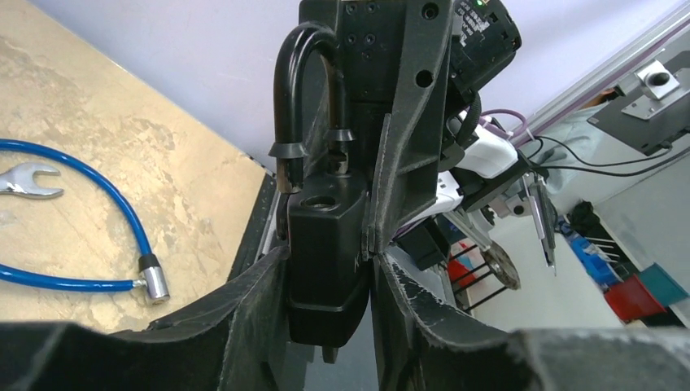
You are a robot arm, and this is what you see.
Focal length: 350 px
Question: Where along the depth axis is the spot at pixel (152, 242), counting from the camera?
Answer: 45.7 centimetres

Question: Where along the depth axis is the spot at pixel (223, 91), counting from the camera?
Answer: 67.9 centimetres

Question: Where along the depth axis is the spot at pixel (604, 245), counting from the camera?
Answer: 266.3 centimetres

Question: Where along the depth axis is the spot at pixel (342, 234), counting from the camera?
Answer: 10.7 centimetres

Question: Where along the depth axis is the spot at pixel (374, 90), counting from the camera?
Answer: 18.1 centimetres

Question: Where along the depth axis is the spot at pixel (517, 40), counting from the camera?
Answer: 23.8 centimetres

